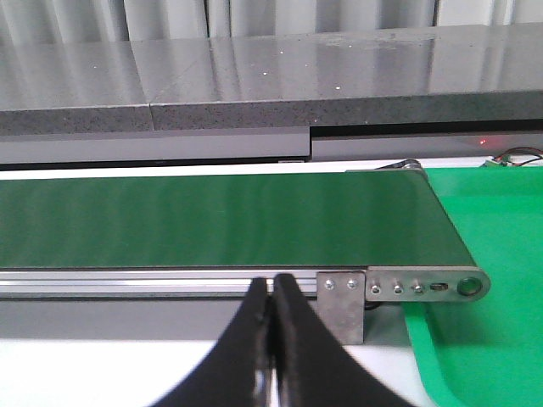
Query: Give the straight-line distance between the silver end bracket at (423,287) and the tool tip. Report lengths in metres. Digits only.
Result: 0.200
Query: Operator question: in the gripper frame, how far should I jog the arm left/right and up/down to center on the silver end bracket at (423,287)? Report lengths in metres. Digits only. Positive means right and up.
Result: (0.101, -0.089)
